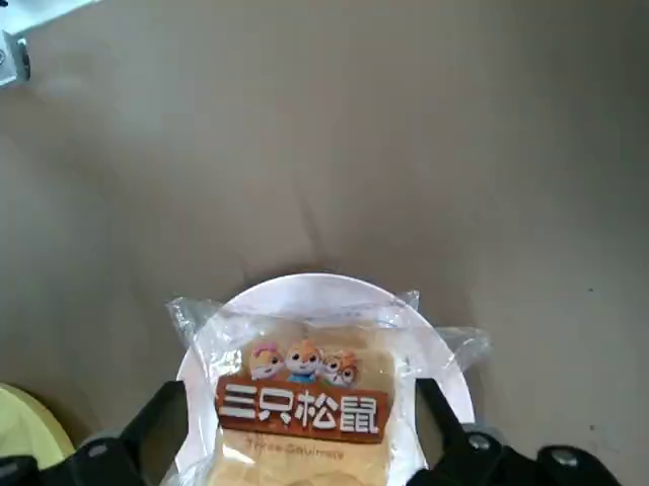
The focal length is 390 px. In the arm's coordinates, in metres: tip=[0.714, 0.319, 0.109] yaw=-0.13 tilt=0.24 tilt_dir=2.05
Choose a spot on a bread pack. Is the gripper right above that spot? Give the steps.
Bread pack: pixel (303, 405)
Going straight down, the gripper lands at: (310, 374)
Gap right in the image ≈ -0.003 m
Gap up in the image ≈ -0.011 m
Image right, in the arm's axes = (cos(yaw), sin(yaw)) = (cos(-0.13), sin(-0.13)) = (0.992, -0.130)
Image up, in the arm's axes = (-sin(yaw), cos(yaw)) = (0.130, 0.992)
Move = gap right × image right + gap up × image up = -0.003 × (0.992, -0.130) + (-0.011) × (0.130, 0.992) = (-0.004, -0.011) m
Target = tip + move = (0.714, 0.319) + (-0.004, -0.011) = (0.710, 0.308) m
Distance to move = √((-0.004)² + (-0.011)²) = 0.012 m
Lined up (within 0.02 m)? 0.012 < 0.02, so yes
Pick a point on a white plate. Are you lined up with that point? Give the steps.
White plate: pixel (303, 289)
Going straight down, the gripper lands at: (310, 374)
Gap right in the image ≈ -0.019 m
Gap up in the image ≈ 0.034 m
Image right, in the arm's axes = (cos(yaw), sin(yaw)) = (cos(-0.13), sin(-0.13)) = (0.992, -0.130)
Image up, in the arm's axes = (-sin(yaw), cos(yaw)) = (0.130, 0.992)
Move = gap right × image right + gap up × image up = -0.019 × (0.992, -0.130) + 0.034 × (0.130, 0.992) = (-0.014, 0.036) m
Target = tip + move = (0.714, 0.319) + (-0.014, 0.036) = (0.700, 0.355) m
Distance to move = √((-0.014)² + 0.036²) = 0.039 m
Lined up (within 0.02 m)? 0.039 ≥ 0.02, so no
